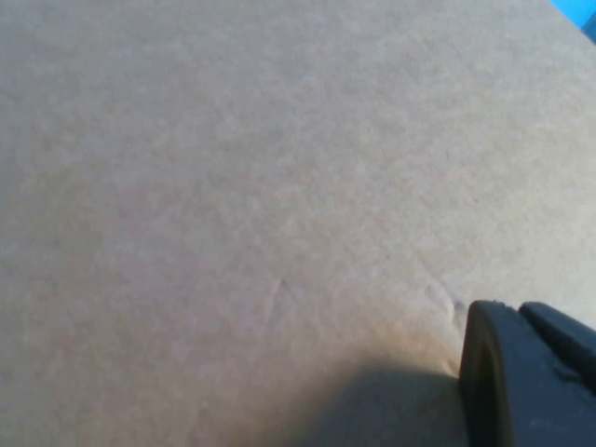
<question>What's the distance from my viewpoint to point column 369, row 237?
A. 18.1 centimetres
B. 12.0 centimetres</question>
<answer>B</answer>
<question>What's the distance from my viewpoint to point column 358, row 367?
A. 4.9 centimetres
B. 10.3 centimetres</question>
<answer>B</answer>
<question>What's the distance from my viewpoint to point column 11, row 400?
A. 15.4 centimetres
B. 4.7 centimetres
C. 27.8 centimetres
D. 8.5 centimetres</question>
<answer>D</answer>
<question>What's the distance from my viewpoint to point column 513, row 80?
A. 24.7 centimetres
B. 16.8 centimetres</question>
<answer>B</answer>
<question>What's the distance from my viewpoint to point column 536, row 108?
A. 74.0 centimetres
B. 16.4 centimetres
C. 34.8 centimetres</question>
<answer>B</answer>
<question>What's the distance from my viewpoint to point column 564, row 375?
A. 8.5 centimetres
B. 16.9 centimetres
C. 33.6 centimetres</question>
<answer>A</answer>
